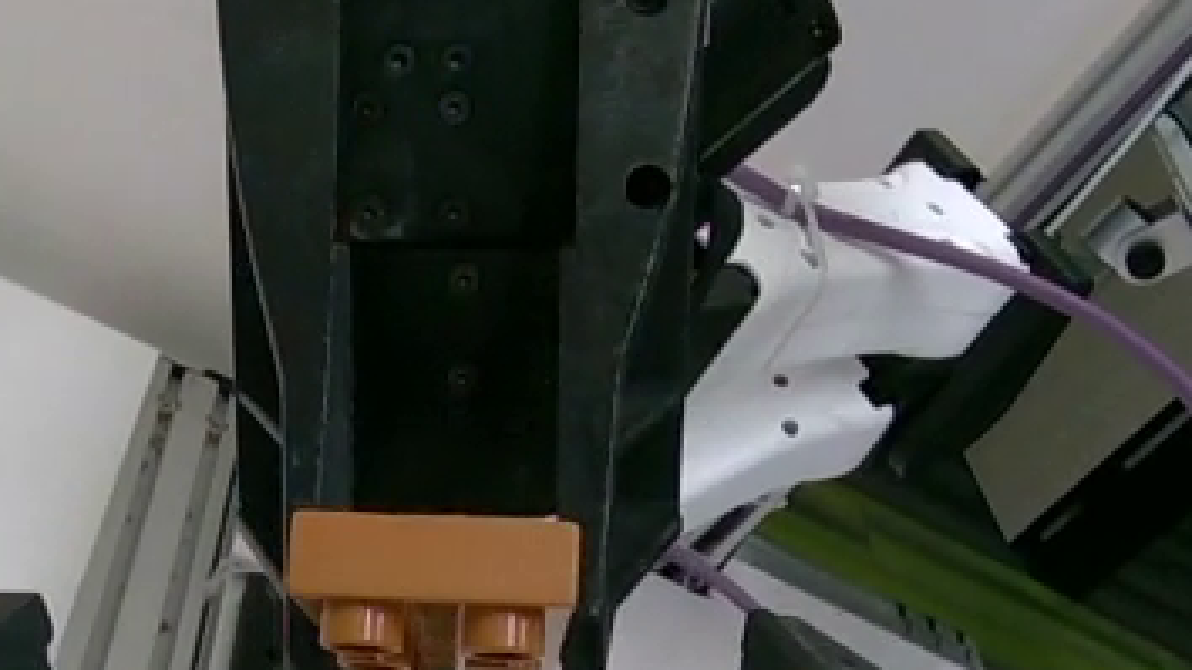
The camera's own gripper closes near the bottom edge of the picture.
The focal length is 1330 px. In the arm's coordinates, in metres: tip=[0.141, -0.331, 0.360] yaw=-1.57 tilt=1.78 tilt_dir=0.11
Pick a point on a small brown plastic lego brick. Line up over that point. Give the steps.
Small brown plastic lego brick: at (419, 597)
Going straight down, the gripper lands at: (383, 638)
Error right in the picture ≈ -0.001 m
Error up in the picture ≈ -0.003 m
Picture right, in the arm's axes = (cos(yaw), sin(yaw)) = (cos(-1.57), sin(-1.57)) = (0.001, -1.000)
Picture up, in the arm's axes = (-sin(yaw), cos(yaw)) = (1.000, 0.001)
Move = error right * picture right + error up * picture up = -0.001 * (0.001, -1.000) + (-0.003) * (1.000, 0.001) = (-0.003, 0.001) m
New position = tip + move = (0.141, -0.331) + (-0.003, 0.001) = (0.138, -0.330) m
Distance to move = sqrt((-0.003)^2 + 0.001^2) = 0.003 m
Lined up to begin with (within 0.02 m)? 0.003 < 0.02, so yes
